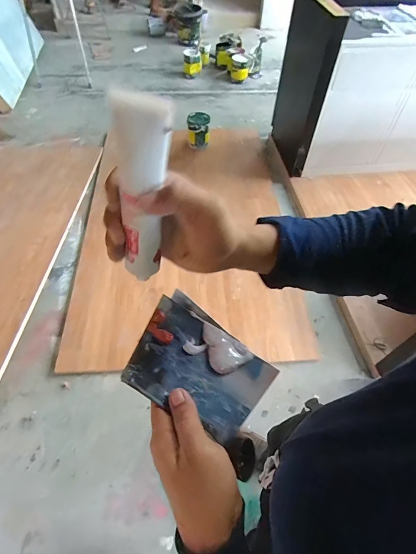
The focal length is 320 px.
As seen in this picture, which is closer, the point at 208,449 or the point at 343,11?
the point at 208,449

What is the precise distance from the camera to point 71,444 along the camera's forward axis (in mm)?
1227

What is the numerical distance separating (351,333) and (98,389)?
113.9cm

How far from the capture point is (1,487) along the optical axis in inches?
43.75

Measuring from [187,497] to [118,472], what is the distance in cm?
117.8

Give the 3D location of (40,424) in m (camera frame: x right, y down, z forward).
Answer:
(-0.658, 0.579, 1.250)

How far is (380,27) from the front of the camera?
152.0cm

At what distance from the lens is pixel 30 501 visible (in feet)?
3.59

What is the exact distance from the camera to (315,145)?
6.264 ft

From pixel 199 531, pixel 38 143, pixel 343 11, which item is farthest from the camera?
pixel 38 143

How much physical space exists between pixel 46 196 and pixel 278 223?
256.4cm

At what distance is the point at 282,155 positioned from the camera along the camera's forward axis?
2.22 meters

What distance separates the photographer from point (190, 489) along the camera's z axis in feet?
0.79

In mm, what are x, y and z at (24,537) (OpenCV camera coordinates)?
(-594, 844, 1027)

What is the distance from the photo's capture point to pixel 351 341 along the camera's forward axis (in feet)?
4.72

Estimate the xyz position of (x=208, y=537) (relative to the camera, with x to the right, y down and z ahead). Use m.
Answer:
(0.000, 0.195, 0.238)

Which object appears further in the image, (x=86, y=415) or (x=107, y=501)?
(x=86, y=415)

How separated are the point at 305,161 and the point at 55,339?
173.2cm

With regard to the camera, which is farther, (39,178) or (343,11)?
(39,178)

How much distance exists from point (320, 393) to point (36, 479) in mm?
1134

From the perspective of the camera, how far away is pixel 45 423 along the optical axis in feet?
4.12

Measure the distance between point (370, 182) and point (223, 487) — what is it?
203.7 centimetres

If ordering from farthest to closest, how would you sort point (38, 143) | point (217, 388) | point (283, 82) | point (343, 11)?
point (38, 143) → point (283, 82) → point (343, 11) → point (217, 388)
